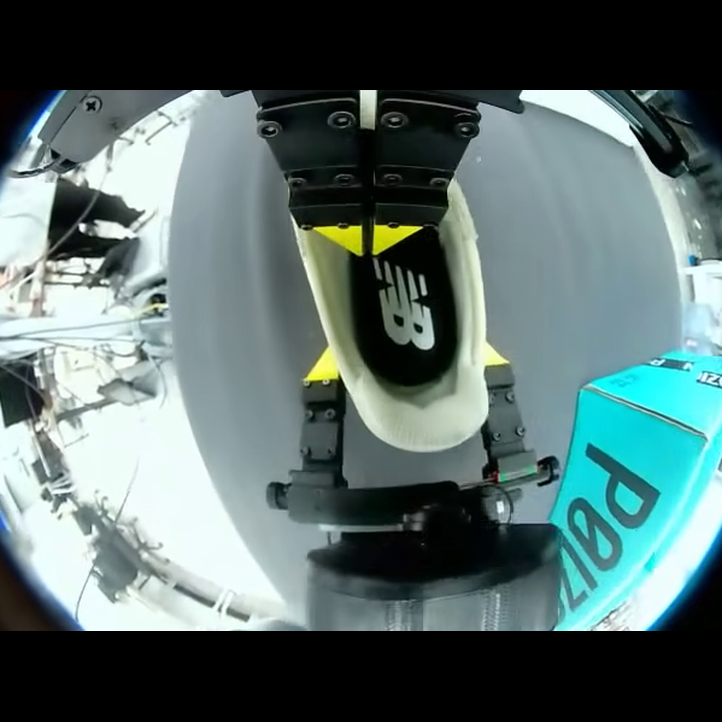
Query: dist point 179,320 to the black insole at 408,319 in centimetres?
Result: 22.0 centimeters
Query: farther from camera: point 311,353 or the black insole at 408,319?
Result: point 311,353
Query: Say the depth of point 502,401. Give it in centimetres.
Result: 11.8 centimeters
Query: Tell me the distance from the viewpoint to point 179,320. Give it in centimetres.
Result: 20.6 centimeters
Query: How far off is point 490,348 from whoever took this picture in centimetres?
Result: 13.7 centimeters
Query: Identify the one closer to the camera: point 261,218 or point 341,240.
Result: point 341,240
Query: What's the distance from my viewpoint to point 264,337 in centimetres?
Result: 19.8 centimeters
